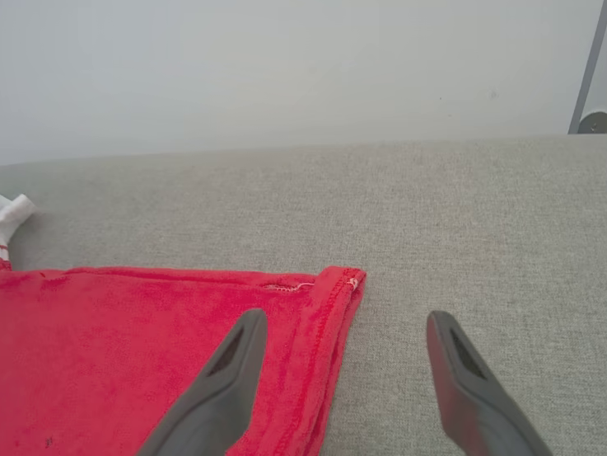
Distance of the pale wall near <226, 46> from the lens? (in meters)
0.541 meters from the camera.
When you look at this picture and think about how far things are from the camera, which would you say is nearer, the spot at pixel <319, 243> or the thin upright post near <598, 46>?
The spot at pixel <319, 243> is in front.
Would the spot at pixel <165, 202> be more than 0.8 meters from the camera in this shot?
no
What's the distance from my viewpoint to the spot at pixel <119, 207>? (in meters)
That's 0.357 meters.
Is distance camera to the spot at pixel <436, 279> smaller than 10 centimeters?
no
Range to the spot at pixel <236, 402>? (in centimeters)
Maybe 8.4 centimeters.
